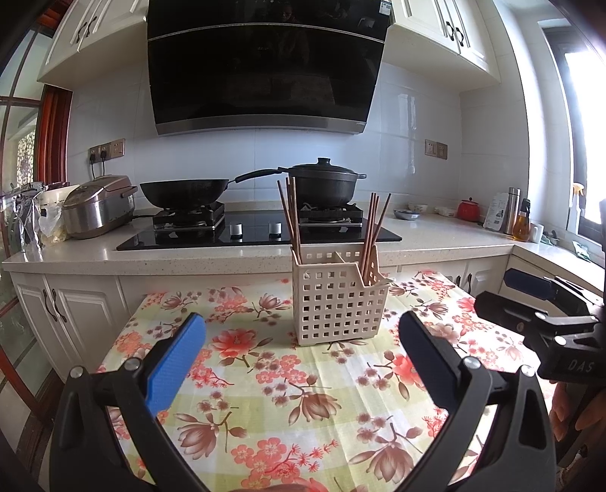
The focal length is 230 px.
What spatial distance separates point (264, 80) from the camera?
2.308 ft

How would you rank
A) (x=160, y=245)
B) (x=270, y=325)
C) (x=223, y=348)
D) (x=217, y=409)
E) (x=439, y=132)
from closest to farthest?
1. (x=217, y=409)
2. (x=223, y=348)
3. (x=270, y=325)
4. (x=160, y=245)
5. (x=439, y=132)

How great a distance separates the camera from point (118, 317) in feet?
1.639

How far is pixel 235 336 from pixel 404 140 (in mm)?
1181

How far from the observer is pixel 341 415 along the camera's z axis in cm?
23.3

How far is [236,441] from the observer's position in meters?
0.190

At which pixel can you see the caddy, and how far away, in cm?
(337, 299), 33.6 cm

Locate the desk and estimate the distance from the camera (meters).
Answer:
(265, 397), 0.259 meters

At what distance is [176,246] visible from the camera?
521 millimetres

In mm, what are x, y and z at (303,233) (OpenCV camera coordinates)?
(3, -43, 644)

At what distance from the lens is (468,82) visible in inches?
31.58

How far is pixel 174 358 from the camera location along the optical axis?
0.073m

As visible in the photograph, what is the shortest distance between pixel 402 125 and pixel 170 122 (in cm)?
110.9

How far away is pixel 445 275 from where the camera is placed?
633 mm

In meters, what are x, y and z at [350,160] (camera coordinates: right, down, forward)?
(0.231, -0.423, 1.043)

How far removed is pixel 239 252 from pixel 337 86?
750 millimetres

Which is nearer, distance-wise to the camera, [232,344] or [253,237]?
[232,344]

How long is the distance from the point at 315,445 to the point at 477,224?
1200mm

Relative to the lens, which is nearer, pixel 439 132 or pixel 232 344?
pixel 232 344
